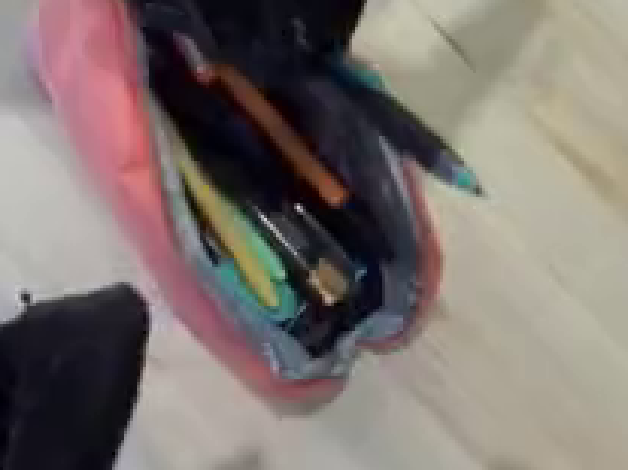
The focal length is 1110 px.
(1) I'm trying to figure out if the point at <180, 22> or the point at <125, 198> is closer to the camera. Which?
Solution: The point at <180, 22>.
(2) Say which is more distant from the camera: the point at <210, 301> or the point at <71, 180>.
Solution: The point at <71, 180>.
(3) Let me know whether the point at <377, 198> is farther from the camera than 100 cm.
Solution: No.
